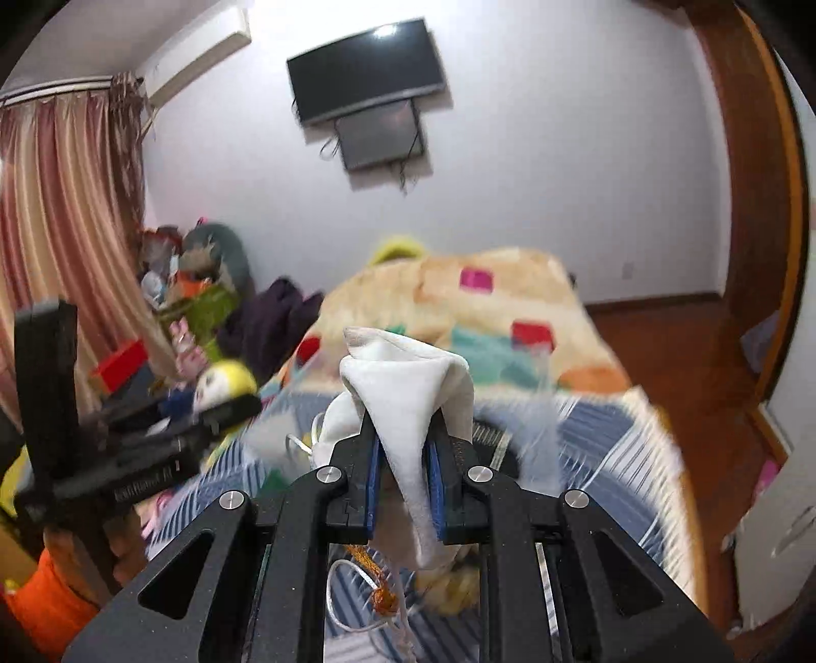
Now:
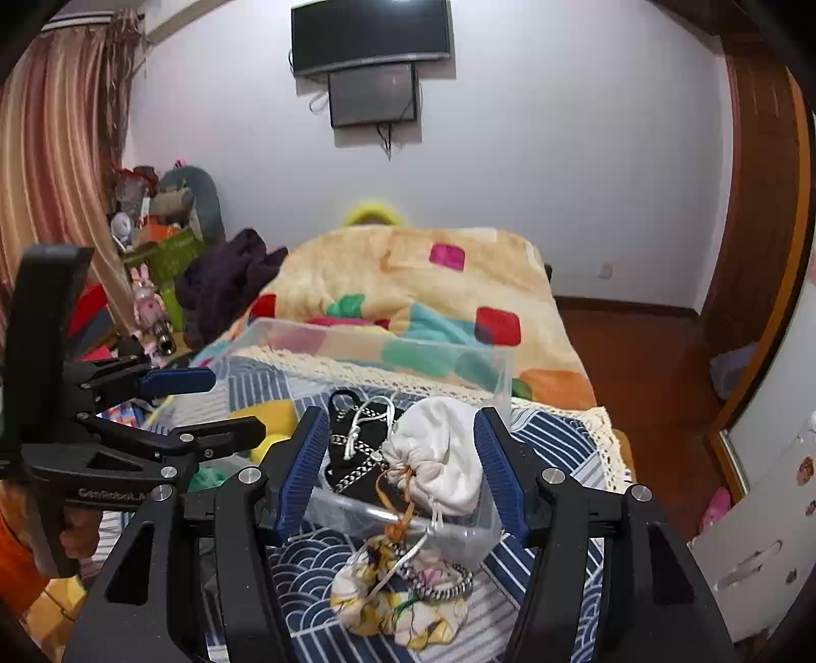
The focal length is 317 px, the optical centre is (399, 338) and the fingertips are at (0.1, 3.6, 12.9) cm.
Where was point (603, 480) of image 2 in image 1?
[640, 455]
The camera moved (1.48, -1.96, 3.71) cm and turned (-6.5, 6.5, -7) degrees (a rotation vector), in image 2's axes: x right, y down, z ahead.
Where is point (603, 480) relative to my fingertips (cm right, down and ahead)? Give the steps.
Match in image 1: (640, 455)
Lens distortion: too large to triangulate
Depth by eye ≈ 20.5 cm
Right of the camera ≈ 17.2 cm
Down from the camera ≈ 11.9 cm
From the fingertips = (right, down, depth) - fingertips = (17.2, 11.9, 20.5) - (0.1, 3.6, 12.9) = (17.1, 8.3, 7.6) cm
Between the fingers? no
